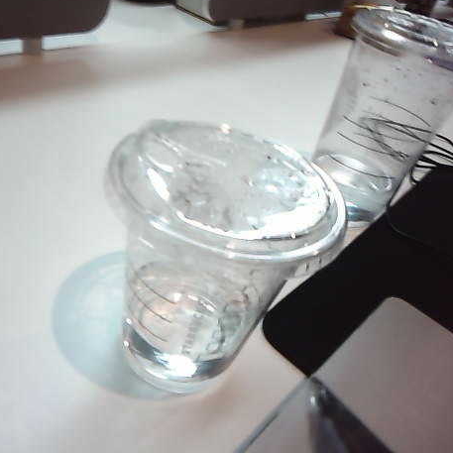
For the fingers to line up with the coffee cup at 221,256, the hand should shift 0.023 metres to the right.
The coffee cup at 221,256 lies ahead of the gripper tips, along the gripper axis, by 0.061 metres.
